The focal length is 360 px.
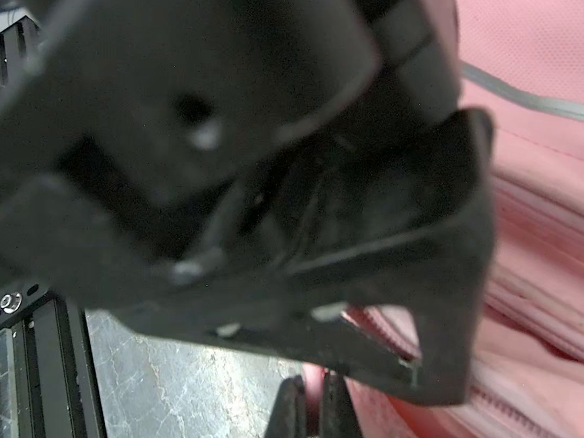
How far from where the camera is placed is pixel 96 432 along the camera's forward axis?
0.255 meters

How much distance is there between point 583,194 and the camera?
0.345 feet

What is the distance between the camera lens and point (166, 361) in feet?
0.847

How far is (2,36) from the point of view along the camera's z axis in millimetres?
494

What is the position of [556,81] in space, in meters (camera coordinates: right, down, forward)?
(0.104, -0.051, 0.132)

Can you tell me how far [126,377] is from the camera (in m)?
0.264

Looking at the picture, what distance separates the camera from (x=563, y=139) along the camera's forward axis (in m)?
0.117

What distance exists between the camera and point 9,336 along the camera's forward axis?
0.996 ft

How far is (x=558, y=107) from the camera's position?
0.124 m

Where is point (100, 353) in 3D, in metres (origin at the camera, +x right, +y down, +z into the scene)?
(-0.139, 0.090, 0.277)

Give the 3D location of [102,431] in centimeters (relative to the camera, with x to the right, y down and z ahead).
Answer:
(-12.5, 13.0, 25.5)

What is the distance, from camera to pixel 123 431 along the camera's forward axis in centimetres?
25.1
